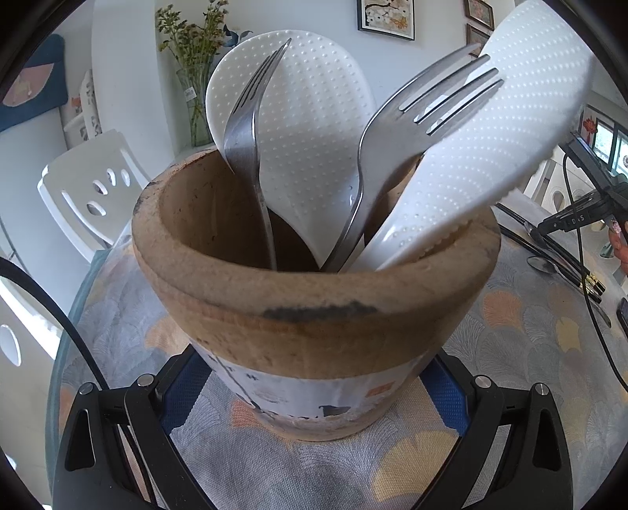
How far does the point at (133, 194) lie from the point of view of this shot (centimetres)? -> around 47.7cm
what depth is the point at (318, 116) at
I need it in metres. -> around 0.073m
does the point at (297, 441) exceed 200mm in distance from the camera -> nope
